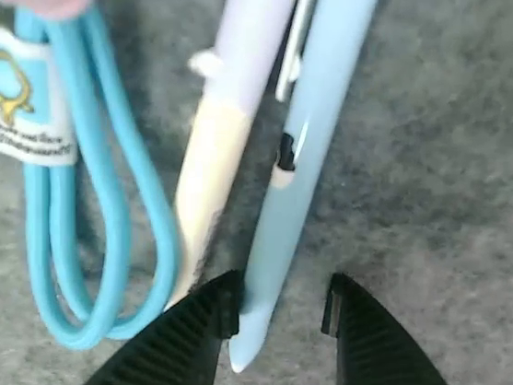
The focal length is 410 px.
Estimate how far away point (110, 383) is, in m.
0.086
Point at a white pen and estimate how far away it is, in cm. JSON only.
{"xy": [237, 66], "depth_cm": 9.3}
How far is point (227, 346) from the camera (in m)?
0.141
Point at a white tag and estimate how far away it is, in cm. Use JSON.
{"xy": [22, 120], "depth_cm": 10.4}
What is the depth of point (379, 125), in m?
0.104
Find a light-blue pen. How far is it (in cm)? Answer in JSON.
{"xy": [342, 22], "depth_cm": 9.0}
